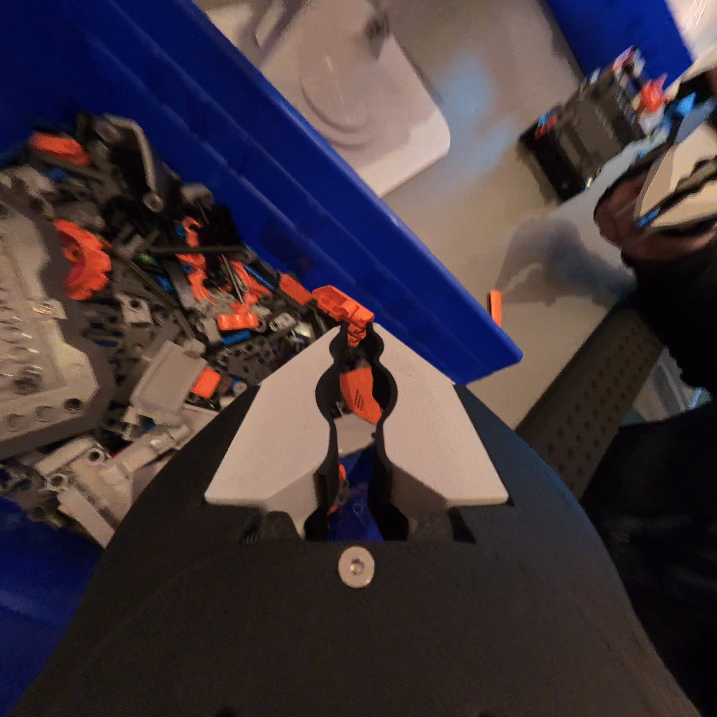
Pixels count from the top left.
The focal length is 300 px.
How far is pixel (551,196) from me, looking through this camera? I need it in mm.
390
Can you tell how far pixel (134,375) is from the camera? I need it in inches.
6.1
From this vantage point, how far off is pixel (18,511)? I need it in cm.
13.9
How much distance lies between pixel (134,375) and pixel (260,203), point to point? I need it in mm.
114
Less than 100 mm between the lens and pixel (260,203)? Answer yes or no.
no
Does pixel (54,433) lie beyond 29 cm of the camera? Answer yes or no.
no
